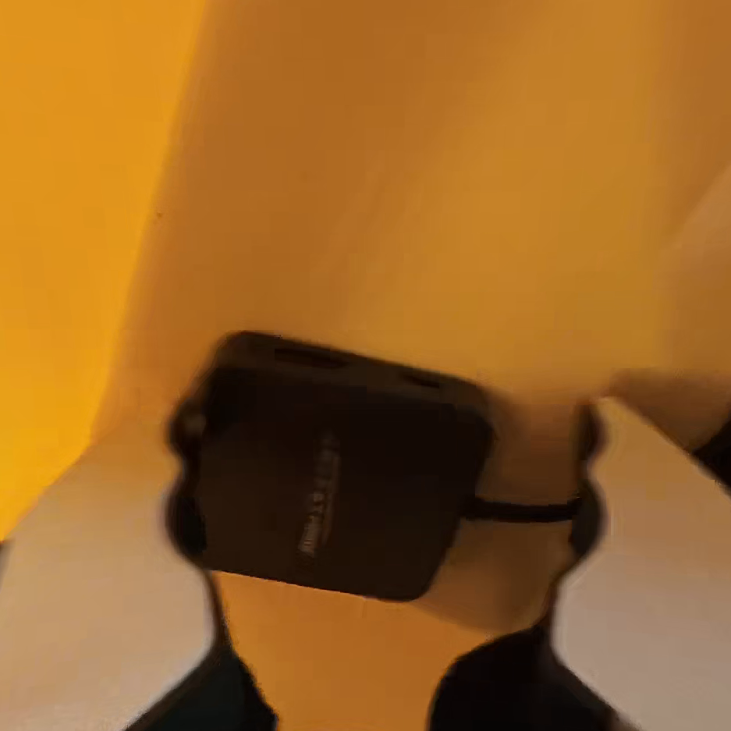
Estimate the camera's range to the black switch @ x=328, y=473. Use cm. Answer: 13.1 cm
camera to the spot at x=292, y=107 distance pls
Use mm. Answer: 113 mm
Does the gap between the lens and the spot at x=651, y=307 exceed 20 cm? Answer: no
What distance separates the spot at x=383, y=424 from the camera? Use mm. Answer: 124 mm
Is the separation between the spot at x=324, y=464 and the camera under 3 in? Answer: no
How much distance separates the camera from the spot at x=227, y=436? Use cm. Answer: 12.7 cm
